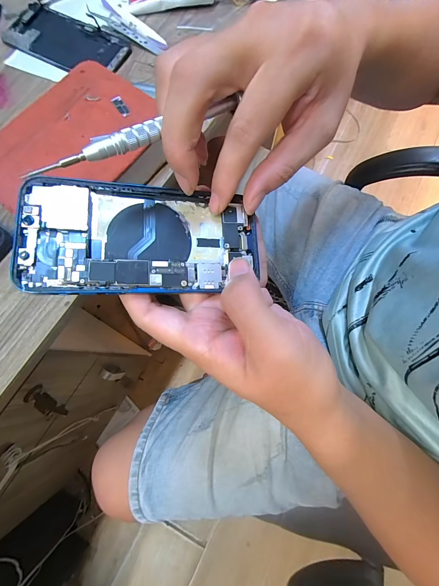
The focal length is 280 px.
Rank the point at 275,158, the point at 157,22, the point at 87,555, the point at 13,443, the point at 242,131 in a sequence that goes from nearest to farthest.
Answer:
1. the point at 242,131
2. the point at 275,158
3. the point at 157,22
4. the point at 13,443
5. the point at 87,555

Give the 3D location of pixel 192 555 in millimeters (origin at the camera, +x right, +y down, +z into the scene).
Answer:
(-80, 778, 861)

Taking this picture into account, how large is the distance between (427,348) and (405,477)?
101mm

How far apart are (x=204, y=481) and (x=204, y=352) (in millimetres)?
275

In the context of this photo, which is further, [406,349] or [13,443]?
[13,443]

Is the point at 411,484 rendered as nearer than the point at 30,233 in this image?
No

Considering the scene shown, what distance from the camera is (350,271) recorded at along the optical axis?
0.38 meters

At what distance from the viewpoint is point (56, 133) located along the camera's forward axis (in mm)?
246

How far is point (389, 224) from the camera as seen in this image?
393 mm

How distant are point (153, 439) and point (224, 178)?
0.36 m

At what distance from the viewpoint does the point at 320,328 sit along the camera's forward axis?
39.1 centimetres

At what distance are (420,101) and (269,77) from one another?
0.960 ft

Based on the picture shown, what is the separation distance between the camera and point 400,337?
25.5 cm

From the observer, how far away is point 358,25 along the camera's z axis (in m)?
0.17

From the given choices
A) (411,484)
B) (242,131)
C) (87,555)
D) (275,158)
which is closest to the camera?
(242,131)

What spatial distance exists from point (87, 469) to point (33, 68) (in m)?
0.98

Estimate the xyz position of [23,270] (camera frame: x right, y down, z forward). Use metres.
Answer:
(-0.110, -0.013, 0.156)

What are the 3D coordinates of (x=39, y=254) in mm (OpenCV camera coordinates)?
(-105, -23, 162)

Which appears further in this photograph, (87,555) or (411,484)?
(87,555)

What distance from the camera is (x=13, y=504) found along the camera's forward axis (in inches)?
20.31

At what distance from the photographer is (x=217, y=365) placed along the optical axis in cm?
15.9

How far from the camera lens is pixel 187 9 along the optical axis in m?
0.33

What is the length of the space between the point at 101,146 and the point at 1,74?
307mm
